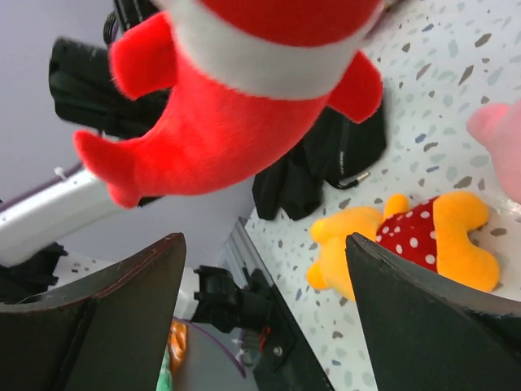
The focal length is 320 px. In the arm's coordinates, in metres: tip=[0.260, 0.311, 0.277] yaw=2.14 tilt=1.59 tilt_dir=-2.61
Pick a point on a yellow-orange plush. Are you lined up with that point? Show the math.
Yellow-orange plush: at (407, 243)
Where the gripper would land if it went straight down: right of the picture
Gap right in the picture ≈ -0.033 m
Gap up in the picture ≈ 0.085 m
Picture right, in the arm's axes = (cos(yaw), sin(yaw)) = (cos(2.14), sin(2.14)) = (-0.539, 0.842)
Picture up, in the arm's axes = (-sin(yaw), cos(yaw)) = (-0.842, -0.539)
Move = gap right × picture right + gap up × picture up = -0.033 × (-0.539, 0.842) + 0.085 × (-0.842, -0.539) = (-0.054, -0.074) m
Target = tip + move = (0.260, 0.311) + (-0.054, -0.074) = (0.206, 0.237) m
Length of the move = √((-0.054)² + (-0.074)²) = 0.092 m
Lined up (within 0.02 m)? 0.092 ≥ 0.02, so no
